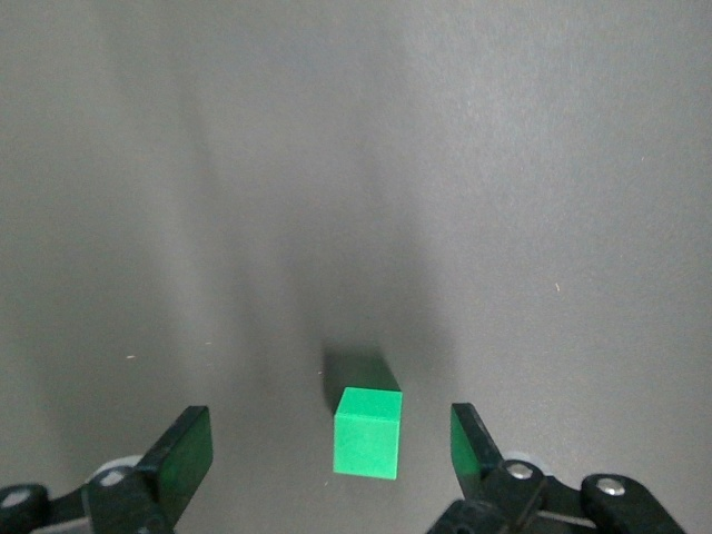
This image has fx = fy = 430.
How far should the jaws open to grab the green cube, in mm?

It measures about 34 mm.

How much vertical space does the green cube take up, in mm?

It stands 35 mm high.

